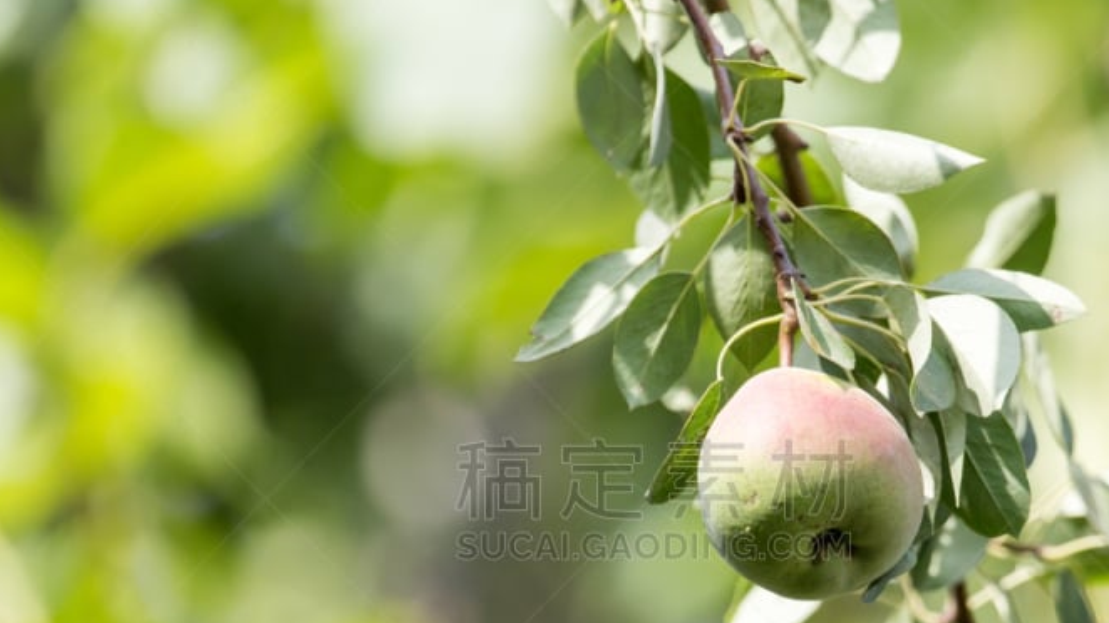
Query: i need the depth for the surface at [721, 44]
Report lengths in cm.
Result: It's about 63.6 cm away.
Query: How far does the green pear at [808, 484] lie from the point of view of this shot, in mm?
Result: Looks like 605 mm.
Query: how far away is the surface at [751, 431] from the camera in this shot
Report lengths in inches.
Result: 23.7 in.
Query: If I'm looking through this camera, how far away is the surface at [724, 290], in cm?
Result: The camera is 64.9 cm from the surface at [724, 290].
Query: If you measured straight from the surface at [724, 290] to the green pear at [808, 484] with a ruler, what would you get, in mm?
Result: Best guess: 70 mm.
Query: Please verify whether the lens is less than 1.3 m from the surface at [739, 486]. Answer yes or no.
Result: Yes
